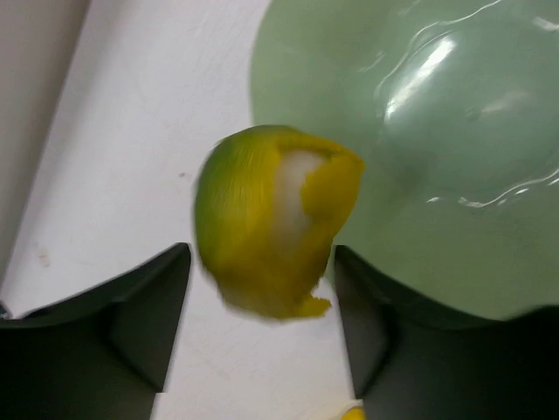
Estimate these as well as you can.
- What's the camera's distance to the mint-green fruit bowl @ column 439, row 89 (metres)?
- Depth: 0.195m.
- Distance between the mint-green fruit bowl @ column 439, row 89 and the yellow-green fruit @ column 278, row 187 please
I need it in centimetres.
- approx 14.1cm
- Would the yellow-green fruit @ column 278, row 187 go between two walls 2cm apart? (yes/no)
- No
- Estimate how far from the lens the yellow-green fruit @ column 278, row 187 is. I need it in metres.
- Its depth is about 0.110m.
